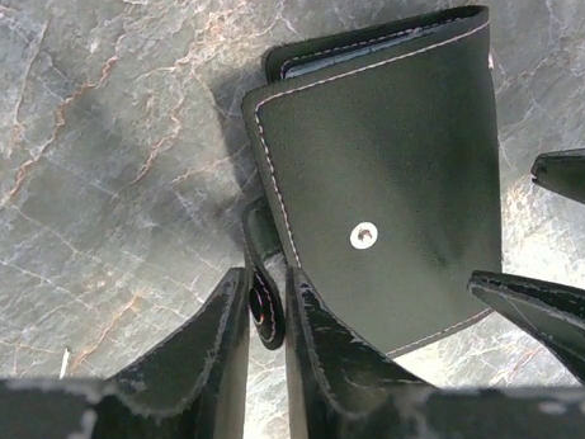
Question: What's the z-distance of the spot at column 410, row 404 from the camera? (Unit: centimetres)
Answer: 3.4 cm

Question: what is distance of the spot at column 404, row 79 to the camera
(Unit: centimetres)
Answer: 15.5 cm

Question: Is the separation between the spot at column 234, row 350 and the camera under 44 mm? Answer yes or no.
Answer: no

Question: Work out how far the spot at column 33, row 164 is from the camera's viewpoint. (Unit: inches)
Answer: 5.7 in

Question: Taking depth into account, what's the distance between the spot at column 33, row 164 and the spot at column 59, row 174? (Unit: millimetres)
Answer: 7 mm

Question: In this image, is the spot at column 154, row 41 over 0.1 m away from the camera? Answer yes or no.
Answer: yes

